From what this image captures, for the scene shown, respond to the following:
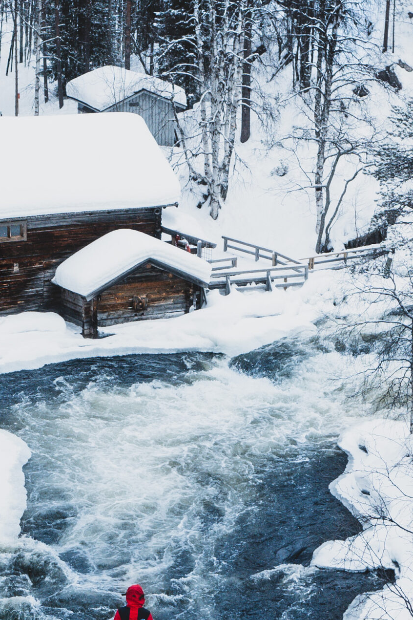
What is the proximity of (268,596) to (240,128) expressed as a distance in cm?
3240

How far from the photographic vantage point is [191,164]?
4816 cm

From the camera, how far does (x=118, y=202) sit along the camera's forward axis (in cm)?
3551

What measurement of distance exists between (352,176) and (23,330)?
1566 centimetres

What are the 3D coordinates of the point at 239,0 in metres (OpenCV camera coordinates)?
(1.27, -12.39, 48.04)

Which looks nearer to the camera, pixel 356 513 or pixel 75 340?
pixel 356 513

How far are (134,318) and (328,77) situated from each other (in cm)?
1351

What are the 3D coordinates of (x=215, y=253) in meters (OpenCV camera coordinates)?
(0.30, -2.00, 42.14)

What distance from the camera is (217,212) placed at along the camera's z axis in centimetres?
4485

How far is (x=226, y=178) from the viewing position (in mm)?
45321

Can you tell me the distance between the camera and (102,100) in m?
47.3

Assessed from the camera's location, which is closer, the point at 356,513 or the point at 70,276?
the point at 356,513

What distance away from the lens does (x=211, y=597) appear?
2008 cm

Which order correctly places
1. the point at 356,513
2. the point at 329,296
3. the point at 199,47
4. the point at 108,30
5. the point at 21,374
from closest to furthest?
1. the point at 356,513
2. the point at 21,374
3. the point at 329,296
4. the point at 199,47
5. the point at 108,30

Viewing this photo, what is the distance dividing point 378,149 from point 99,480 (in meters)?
9.97

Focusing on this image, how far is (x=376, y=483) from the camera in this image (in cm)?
2468

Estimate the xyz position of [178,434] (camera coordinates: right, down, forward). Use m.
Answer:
(-0.67, 2.95, 27.48)

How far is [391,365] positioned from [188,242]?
423 inches

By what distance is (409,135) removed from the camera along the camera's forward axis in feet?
83.8

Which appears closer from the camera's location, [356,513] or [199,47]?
[356,513]

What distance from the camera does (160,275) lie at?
35.1 metres

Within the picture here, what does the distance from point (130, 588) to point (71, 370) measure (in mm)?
18712

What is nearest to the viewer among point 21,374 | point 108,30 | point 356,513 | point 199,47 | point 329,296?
point 356,513
